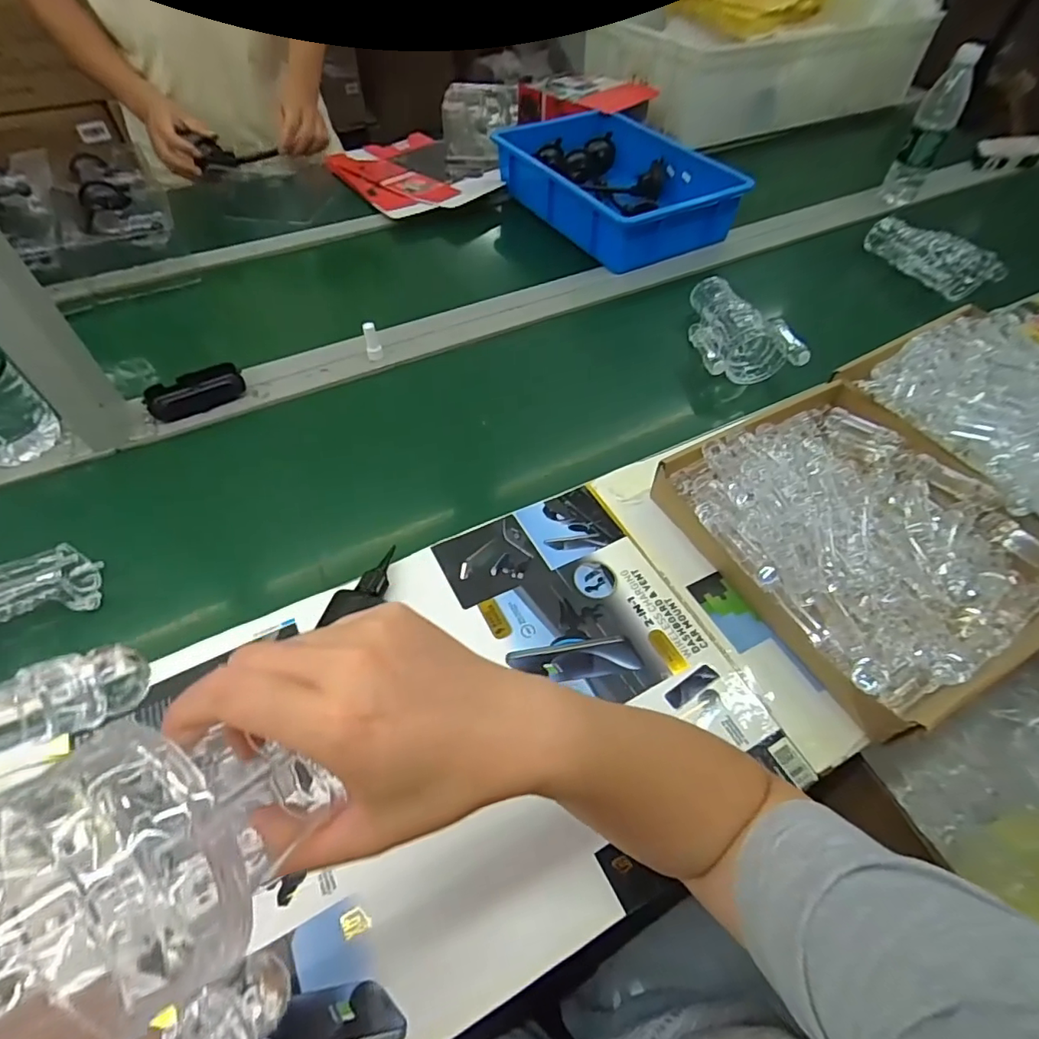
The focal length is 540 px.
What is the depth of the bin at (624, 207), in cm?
96.7
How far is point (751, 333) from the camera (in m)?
0.721
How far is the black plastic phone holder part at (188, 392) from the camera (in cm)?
67.2
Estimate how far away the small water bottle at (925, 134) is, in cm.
101.4
